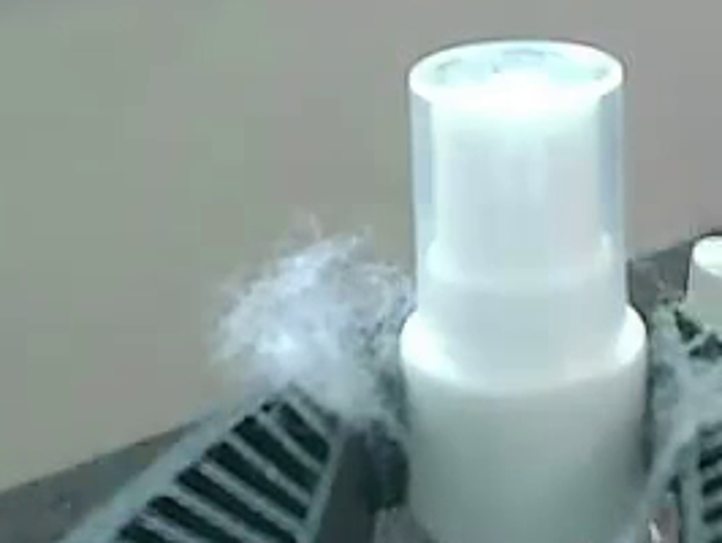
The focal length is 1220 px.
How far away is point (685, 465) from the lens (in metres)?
0.11

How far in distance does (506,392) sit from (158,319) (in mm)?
401

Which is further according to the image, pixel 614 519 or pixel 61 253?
pixel 61 253

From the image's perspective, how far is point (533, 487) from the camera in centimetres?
12.0

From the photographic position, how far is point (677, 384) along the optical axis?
0.385ft

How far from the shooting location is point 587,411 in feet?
0.39

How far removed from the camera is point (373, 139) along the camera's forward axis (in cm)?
49.4

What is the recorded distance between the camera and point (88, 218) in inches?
18.38

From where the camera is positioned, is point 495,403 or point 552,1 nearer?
point 495,403

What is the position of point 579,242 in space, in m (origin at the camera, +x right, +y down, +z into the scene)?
(0.020, -0.003, 0.112)

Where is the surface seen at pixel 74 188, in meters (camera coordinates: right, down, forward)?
(-0.104, -0.031, 0.458)

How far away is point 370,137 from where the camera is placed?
49.3 cm

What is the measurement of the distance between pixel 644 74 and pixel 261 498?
45.1 cm

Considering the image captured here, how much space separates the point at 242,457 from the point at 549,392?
0.03m

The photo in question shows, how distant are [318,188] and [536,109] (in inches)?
15.53

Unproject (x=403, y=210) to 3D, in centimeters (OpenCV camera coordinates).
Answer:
(1.8, -2.6, 52.2)

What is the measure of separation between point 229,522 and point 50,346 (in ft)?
1.31

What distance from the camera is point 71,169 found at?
45.3 centimetres

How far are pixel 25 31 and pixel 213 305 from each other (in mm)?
146

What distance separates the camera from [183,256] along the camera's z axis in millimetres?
495

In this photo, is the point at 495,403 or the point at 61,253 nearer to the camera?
the point at 495,403
